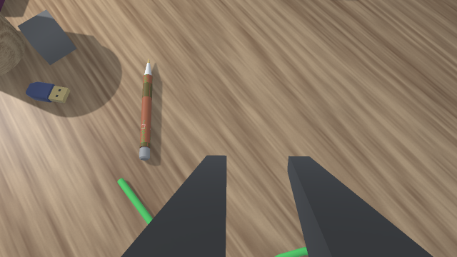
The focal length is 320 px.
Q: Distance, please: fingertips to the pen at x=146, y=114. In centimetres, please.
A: I estimate 15 cm.
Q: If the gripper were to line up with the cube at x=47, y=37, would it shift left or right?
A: Left!
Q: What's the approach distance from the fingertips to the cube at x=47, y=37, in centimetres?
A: Looks like 17 cm.
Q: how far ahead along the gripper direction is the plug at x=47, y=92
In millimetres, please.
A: 147 mm.
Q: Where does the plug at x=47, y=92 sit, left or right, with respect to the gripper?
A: Looks like left.
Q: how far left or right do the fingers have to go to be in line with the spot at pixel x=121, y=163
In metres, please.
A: For the spot at pixel x=121, y=163: 0.09 m to the left.
